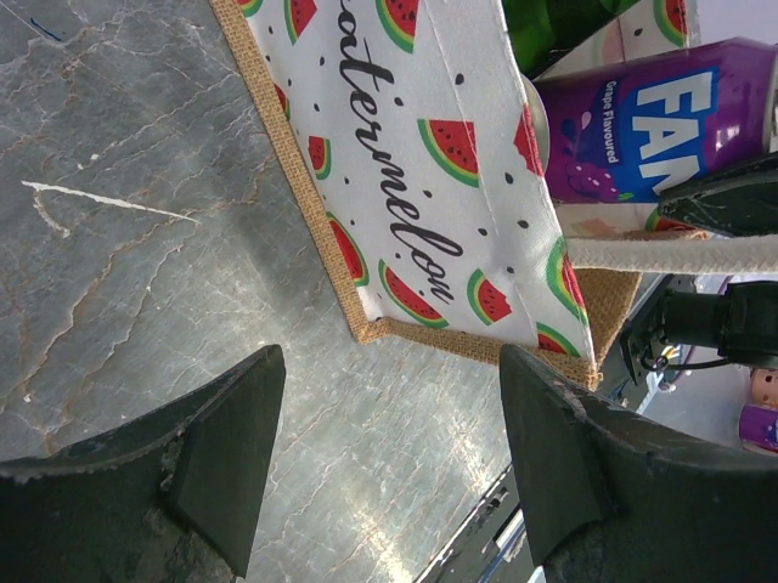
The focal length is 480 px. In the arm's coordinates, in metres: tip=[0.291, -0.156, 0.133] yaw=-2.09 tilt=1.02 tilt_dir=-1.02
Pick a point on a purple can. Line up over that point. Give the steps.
Purple can: at (641, 126)
Where the gripper would land: (242, 320)
Gap right in the image: about 0.110 m
Gap up in the image: about 0.085 m
Image right, in the arm's axes = (cos(yaw), sin(yaw)) = (cos(-2.09), sin(-2.09)) = (-0.496, -0.868)
Image up, in the arm's axes = (-sin(yaw), cos(yaw)) = (0.868, -0.496)
Move = gap right * image right + gap up * image up = 0.110 * (-0.496, -0.868) + 0.085 * (0.868, -0.496) = (0.019, -0.138) m
Target = tip + move = (0.291, -0.156) + (0.019, -0.138) = (0.310, -0.294) m
Length of the move = sqrt(0.019^2 + (-0.138)^2) = 0.139 m
Lined up already (within 0.02 m)? 0.139 >= 0.02, so no
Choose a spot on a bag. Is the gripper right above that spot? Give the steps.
Bag: at (395, 112)
Where the gripper would land: (242, 320)
Gap right in the image: about 0.023 m
Gap up in the image: about 0.086 m
Image right, in the arm's axes = (cos(yaw), sin(yaw)) = (cos(-2.09), sin(-2.09)) = (-0.496, -0.868)
Image up, in the arm's axes = (-sin(yaw), cos(yaw)) = (0.868, -0.496)
Move = gap right * image right + gap up * image up = 0.023 * (-0.496, -0.868) + 0.086 * (0.868, -0.496) = (0.063, -0.063) m
Target = tip + move = (0.291, -0.156) + (0.063, -0.063) = (0.354, -0.219) m
Length of the move = sqrt(0.063^2 + (-0.063)^2) = 0.089 m
Lined up (within 0.02 m)? 0.089 >= 0.02, so no
